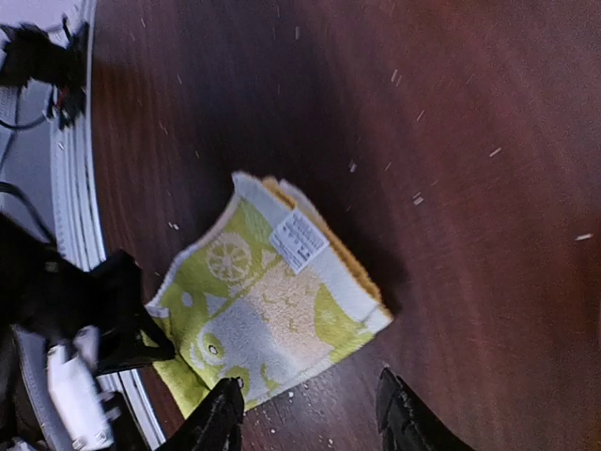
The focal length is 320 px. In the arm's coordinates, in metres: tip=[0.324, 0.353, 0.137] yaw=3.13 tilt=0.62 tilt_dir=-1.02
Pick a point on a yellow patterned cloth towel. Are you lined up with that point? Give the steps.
Yellow patterned cloth towel: pixel (259, 323)
Where the gripper would land if lowered straight down: (371, 325)
Gap right in the picture ≈ -0.084 m
Gap up in the picture ≈ -0.005 m
Picture right, in the arm's axes = (cos(yaw), sin(yaw)) = (cos(3.13), sin(3.13)) = (-1.000, 0.012)
Picture up, in the arm's axes = (-sin(yaw), cos(yaw)) = (-0.012, -1.000)
Move = gap right * picture right + gap up * picture up = -0.084 * (-1.000, 0.012) + (-0.005) * (-0.012, -1.000) = (0.084, 0.004) m
Target = tip + move = (0.324, 0.353) + (0.084, 0.004) = (0.408, 0.357) m
Distance to move = sqrt(0.084^2 + 0.004^2) = 0.084 m
Lined up (within 0.02 m)? 0.084 >= 0.02, so no
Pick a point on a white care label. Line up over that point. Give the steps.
White care label: pixel (297, 240)
Where the gripper would land if lowered straight down: (371, 325)
Gap right in the picture ≈ -0.048 m
Gap up in the picture ≈ 0.055 m
Picture right, in the arm's axes = (cos(yaw), sin(yaw)) = (cos(3.13), sin(3.13)) = (-1.000, 0.012)
Picture up, in the arm's axes = (-sin(yaw), cos(yaw)) = (-0.012, -1.000)
Move = gap right * picture right + gap up * picture up = -0.048 * (-1.000, 0.012) + 0.055 * (-0.012, -1.000) = (0.047, -0.056) m
Target = tip + move = (0.324, 0.353) + (0.047, -0.056) = (0.371, 0.297) m
Distance to move = sqrt(0.047^2 + (-0.056)^2) = 0.073 m
Lined up before moving (within 0.02 m)? 0.073 >= 0.02, so no
